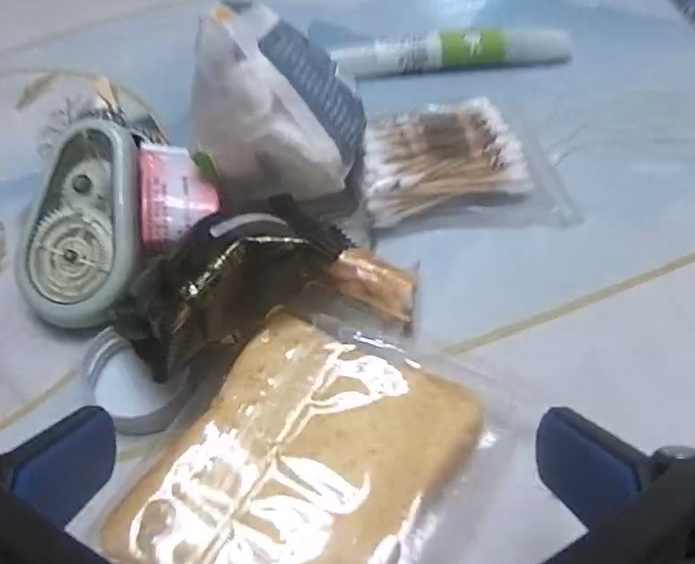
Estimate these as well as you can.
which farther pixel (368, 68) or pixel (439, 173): Pixel (368, 68).
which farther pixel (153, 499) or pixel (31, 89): Pixel (31, 89).
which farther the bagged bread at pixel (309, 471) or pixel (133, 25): Pixel (133, 25).
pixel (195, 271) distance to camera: 19.9 cm.
